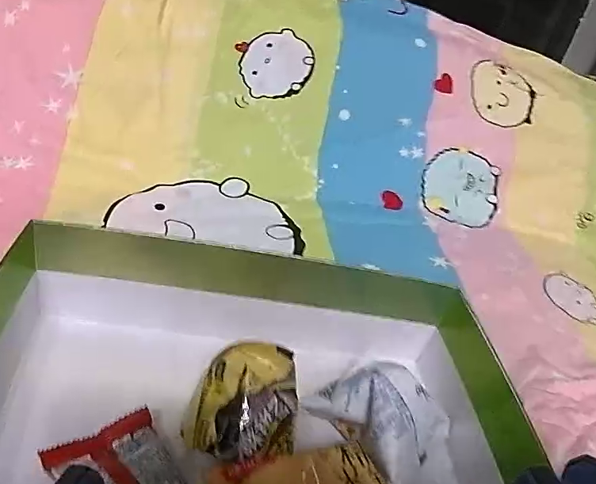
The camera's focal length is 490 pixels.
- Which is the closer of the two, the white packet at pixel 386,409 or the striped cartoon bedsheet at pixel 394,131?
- The white packet is closest.
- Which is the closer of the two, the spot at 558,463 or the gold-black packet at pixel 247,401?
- The gold-black packet at pixel 247,401 is closest.
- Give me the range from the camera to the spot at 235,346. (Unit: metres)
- Approximately 0.24 m.
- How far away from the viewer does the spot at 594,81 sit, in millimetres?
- It's 632 mm away.
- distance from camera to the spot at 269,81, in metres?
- Roughly 0.46 m from the viewpoint.
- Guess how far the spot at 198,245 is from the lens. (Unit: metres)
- 0.27 m.
